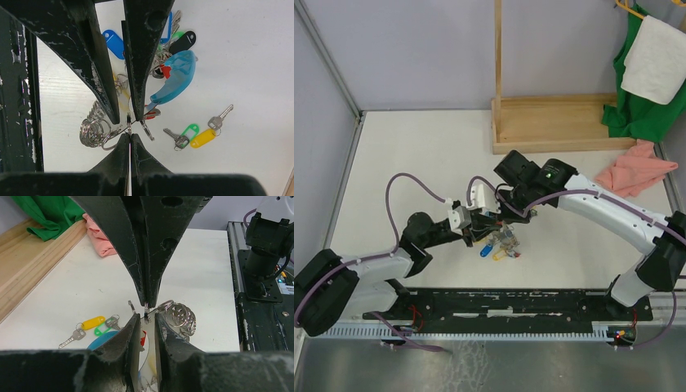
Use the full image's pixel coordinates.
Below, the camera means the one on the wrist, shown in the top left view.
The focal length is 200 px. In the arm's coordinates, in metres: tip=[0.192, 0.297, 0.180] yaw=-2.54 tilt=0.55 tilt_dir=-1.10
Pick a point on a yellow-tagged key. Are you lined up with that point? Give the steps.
Yellow-tagged key: pixel (204, 137)
Going straight down, the gripper lands at: (123, 89)
Offset right in the picture ≈ 0.141 m
Offset up in the picture ≈ -0.086 m
Picture right, in the arm's axes = (cos(yaw), sin(yaw)) = (cos(-2.54), sin(-2.54)) = (-0.824, -0.566)
Picture up, in the arm's axes = (-sin(yaw), cos(yaw)) = (0.566, -0.824)
Move = offset right · picture right + offset up · picture up = 0.141 · (-0.824, -0.566) + (-0.086) · (0.566, -0.824) = (-0.165, -0.009) m
New position = tip + move = (0.192, 0.297) + (-0.165, -0.009) = (0.027, 0.288) m
Distance to move = √((-0.165)² + (-0.009)²) = 0.165 m
Lined up (within 0.02 m)? 0.165 ≥ 0.02, so no
